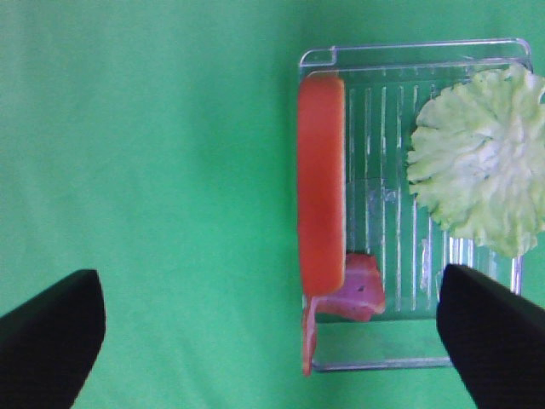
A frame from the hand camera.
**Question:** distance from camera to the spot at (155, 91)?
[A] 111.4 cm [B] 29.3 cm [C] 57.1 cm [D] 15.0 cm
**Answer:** B

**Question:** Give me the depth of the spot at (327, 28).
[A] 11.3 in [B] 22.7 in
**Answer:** A

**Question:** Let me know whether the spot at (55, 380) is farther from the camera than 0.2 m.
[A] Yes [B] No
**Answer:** B

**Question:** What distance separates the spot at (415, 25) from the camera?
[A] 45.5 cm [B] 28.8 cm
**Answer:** B

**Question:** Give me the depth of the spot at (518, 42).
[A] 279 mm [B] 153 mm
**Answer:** A

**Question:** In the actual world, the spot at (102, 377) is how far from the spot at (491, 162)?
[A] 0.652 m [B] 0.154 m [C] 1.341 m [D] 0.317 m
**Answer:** D

